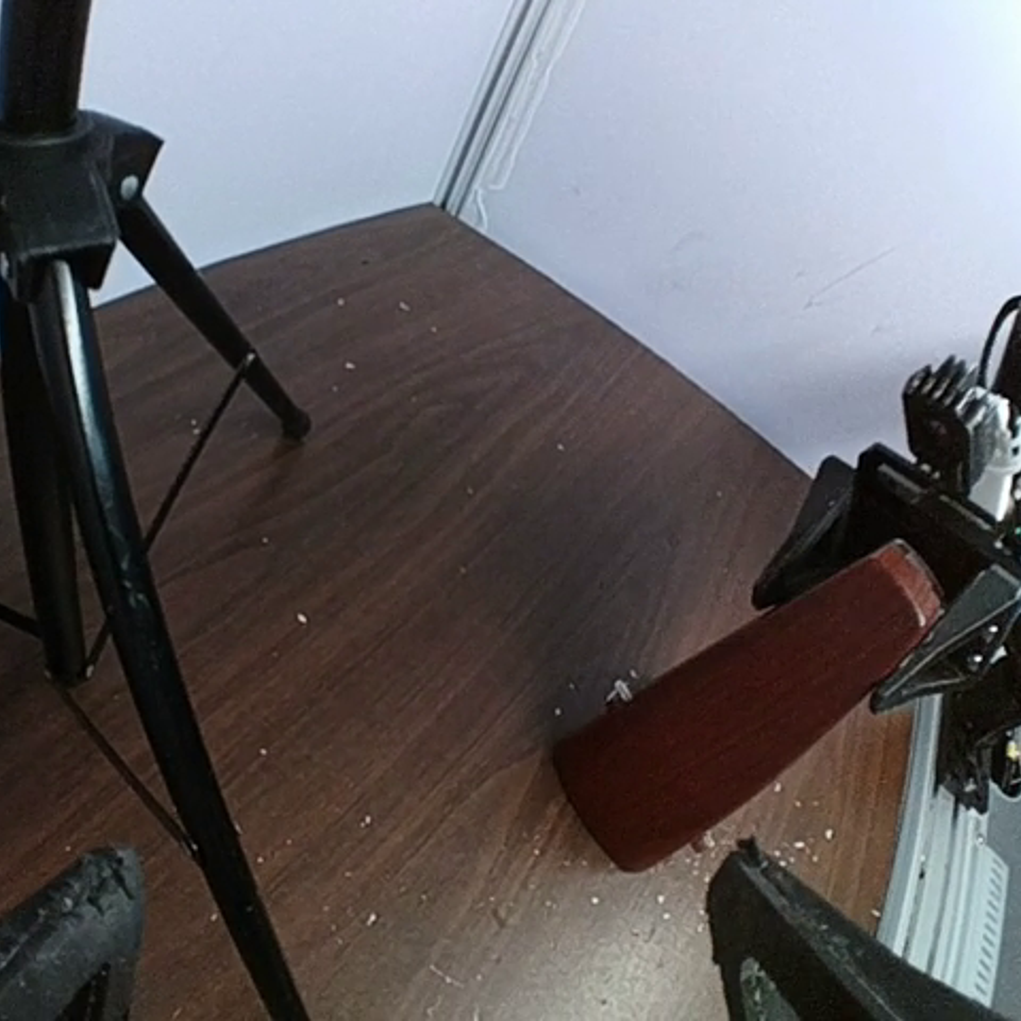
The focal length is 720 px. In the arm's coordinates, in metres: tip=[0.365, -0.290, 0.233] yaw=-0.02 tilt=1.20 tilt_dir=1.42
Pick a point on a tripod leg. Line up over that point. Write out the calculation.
Tripod leg: pixel (62, 317)
Where the gripper would land: (293, 986)
Offset right in the picture ≈ -0.081 m
Offset up in the picture ≈ 0.091 m
Picture right, in the arm's axes = (cos(yaw), sin(yaw)) = (cos(-0.02), sin(-0.02)) = (1.000, -0.020)
Picture up, in the arm's axes = (-sin(yaw), cos(yaw)) = (0.020, 1.000)
Move = offset right × picture right + offset up × picture up = -0.081 × (1.000, -0.020) + 0.091 × (0.020, 1.000) = (-0.079, 0.093) m
Goal = tip + move = (0.365, -0.290) + (-0.079, 0.093) = (0.286, -0.197) m
Distance to move = √((-0.079)² + 0.093²) = 0.122 m
Lined up to begin with (within 0.02 m)? 0.122 ≥ 0.02, so no
